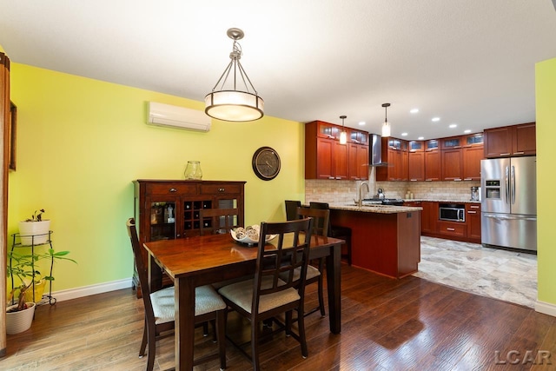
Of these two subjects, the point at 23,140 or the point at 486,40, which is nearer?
the point at 486,40

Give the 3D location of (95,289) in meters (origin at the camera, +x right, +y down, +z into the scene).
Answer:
(-2.11, 1.21, 3.01)

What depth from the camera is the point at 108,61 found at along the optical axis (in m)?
2.57

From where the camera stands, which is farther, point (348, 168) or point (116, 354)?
point (348, 168)

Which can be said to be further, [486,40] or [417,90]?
[417,90]

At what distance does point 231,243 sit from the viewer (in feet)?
7.08

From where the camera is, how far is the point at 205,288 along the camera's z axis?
74.8 inches

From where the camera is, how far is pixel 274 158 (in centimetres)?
460

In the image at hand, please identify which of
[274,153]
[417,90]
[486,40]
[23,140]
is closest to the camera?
[486,40]

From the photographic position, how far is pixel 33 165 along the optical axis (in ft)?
8.86

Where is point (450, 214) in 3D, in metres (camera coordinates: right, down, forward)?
(3.99, 0.66, 6.00)

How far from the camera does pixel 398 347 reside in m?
2.00

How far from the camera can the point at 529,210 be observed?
4.68 m

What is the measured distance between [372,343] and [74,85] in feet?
12.9

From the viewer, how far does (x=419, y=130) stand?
18.4 ft

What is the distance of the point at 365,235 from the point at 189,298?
10.00 ft

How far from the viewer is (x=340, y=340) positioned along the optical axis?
210cm

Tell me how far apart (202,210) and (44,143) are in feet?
6.24

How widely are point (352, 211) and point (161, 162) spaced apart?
2903 millimetres

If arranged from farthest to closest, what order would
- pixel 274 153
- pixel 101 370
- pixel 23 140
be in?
pixel 274 153, pixel 23 140, pixel 101 370

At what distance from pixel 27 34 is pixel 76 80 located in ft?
2.64

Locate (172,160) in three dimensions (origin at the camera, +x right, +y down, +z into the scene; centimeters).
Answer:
(-144, -34, 352)

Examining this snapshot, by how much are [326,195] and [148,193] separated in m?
3.49
